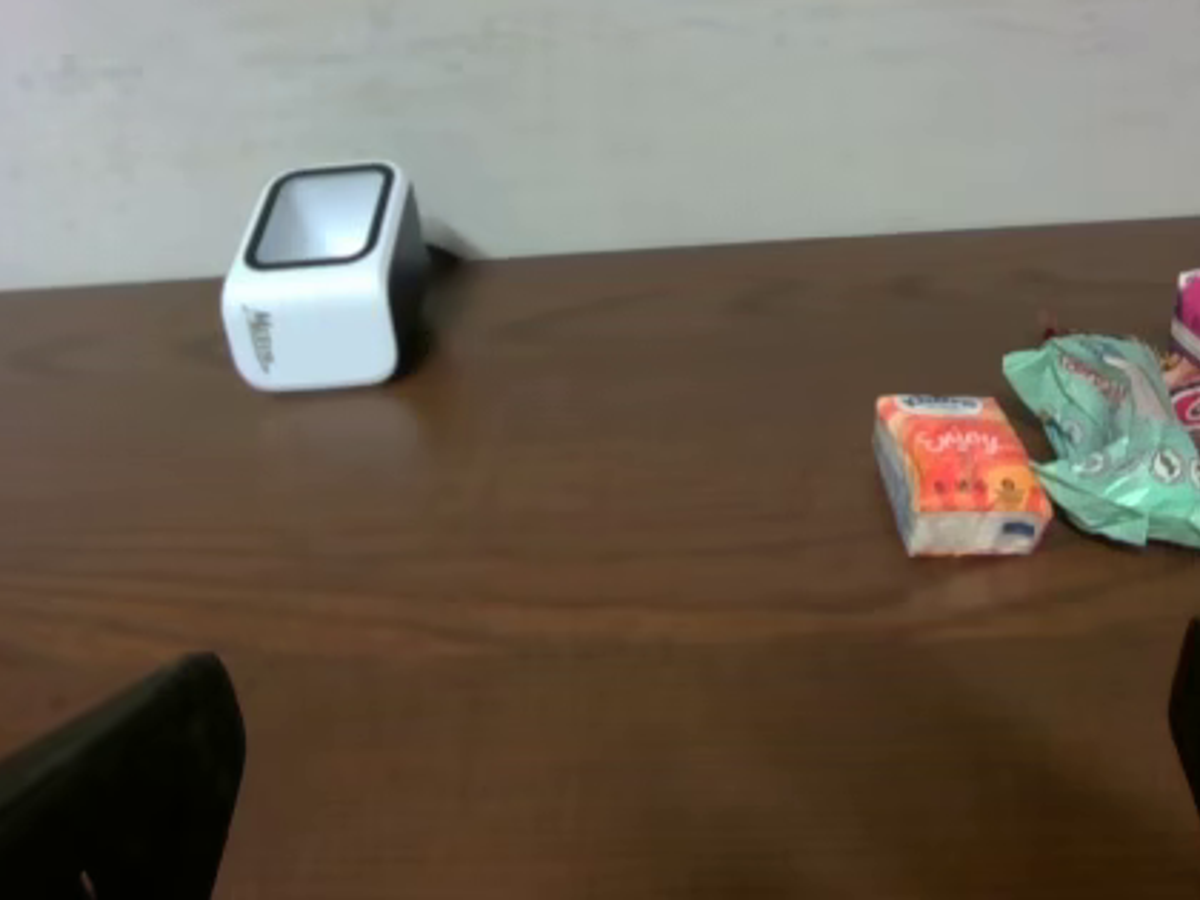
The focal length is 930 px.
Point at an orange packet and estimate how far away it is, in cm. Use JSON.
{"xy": [967, 498], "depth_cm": 33.8}
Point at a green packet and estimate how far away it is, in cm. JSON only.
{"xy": [1127, 481], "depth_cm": 33.4}
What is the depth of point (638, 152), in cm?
58.7
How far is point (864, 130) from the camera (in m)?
0.574
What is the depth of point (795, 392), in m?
0.457
